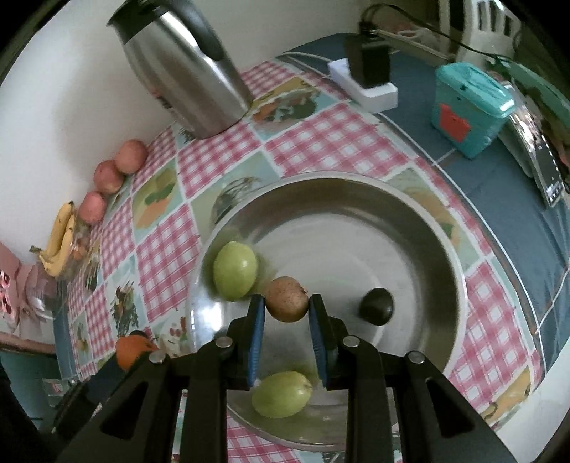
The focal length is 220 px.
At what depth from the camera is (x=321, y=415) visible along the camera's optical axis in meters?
0.144

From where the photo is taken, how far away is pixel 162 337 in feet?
0.741

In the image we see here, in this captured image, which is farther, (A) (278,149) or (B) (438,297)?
(A) (278,149)

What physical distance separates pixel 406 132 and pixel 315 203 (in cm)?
14.4

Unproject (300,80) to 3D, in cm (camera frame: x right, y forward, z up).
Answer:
(2.6, 27.9, 26.6)

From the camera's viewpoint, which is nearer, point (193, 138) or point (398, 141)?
point (398, 141)

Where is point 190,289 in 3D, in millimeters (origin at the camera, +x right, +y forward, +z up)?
(-89, 191, -42)

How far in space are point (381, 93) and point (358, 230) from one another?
17.5cm

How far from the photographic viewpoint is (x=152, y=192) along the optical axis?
30.8cm

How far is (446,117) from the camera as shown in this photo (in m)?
0.156

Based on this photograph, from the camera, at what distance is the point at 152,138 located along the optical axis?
377 millimetres

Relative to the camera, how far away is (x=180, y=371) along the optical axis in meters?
0.066

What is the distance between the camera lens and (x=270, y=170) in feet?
0.786

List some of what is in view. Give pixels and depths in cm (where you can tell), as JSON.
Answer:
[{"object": "dark round fruit", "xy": [376, 306], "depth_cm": 14.6}, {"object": "teal box", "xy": [467, 107]}, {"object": "white charger block", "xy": [371, 92], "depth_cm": 19.9}, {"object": "small brown fruit", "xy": [287, 299], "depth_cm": 11.5}]

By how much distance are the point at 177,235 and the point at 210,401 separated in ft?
0.817

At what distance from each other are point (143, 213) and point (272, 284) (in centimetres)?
29.4

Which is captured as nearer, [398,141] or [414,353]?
[414,353]

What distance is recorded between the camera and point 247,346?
77 mm
